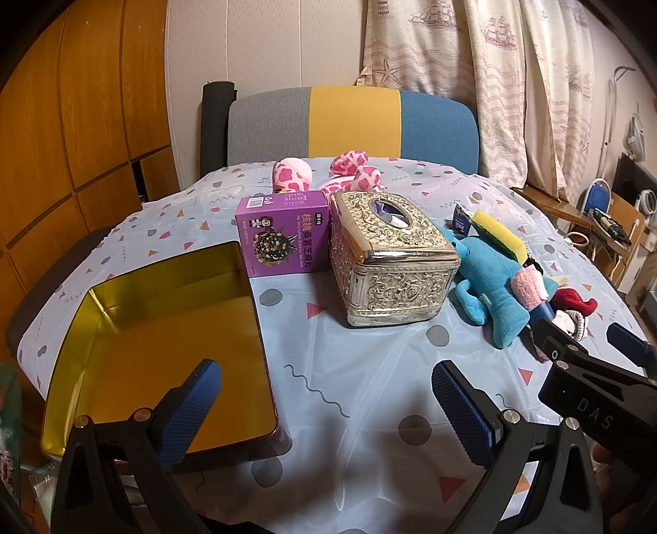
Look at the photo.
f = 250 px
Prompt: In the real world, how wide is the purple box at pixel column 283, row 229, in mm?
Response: I'd say 115 mm.

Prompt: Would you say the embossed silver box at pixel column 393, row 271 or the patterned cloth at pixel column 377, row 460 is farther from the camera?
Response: The embossed silver box sits farther back.

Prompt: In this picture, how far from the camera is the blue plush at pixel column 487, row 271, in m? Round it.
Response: Around 0.30 m.

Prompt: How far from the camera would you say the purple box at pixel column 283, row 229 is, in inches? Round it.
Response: 12 in from the camera.

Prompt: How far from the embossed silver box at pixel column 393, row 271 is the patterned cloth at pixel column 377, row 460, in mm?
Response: The distance is about 167 mm.

